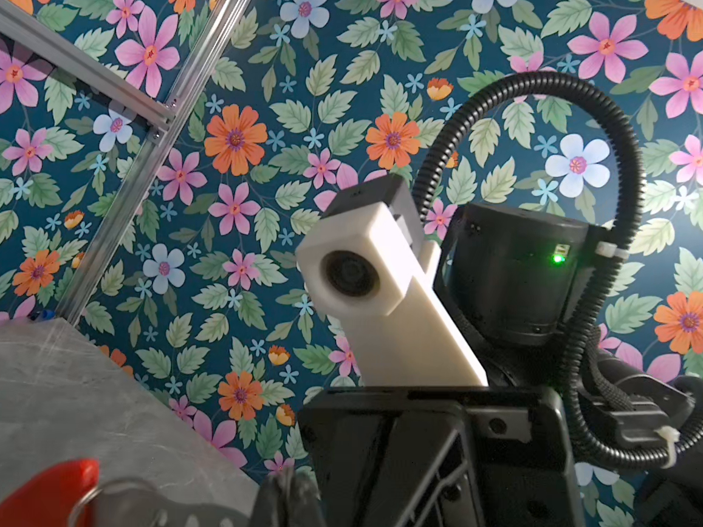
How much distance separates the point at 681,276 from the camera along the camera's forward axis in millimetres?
683

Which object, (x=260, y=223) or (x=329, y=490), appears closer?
(x=329, y=490)

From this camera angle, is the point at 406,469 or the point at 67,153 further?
the point at 67,153

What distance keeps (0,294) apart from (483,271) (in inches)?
27.73

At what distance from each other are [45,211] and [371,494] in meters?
0.66

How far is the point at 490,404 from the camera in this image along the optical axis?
15.7 centimetres

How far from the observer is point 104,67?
0.51 m

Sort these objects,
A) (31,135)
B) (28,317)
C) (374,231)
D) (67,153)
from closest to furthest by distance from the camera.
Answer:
1. (374,231)
2. (31,135)
3. (67,153)
4. (28,317)

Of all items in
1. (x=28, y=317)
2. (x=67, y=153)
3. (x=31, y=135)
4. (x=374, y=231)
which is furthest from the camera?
(x=28, y=317)

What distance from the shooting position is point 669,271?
2.241 ft

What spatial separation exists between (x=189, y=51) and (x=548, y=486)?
75.8 cm

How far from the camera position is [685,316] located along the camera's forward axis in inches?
26.92

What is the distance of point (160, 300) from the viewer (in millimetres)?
730

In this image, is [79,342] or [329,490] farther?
[79,342]

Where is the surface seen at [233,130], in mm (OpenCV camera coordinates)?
(-217, -225, 719)

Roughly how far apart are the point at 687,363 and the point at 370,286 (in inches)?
28.92

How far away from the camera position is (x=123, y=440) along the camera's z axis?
1.768 feet

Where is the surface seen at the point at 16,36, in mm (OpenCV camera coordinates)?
(-344, -219, 375)

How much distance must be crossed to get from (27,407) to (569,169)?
2.748ft

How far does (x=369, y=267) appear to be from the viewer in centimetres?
14.2

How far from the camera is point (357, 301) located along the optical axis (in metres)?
0.15

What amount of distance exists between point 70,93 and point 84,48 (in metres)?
0.06

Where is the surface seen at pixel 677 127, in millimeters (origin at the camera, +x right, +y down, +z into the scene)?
(465, -184, 677)
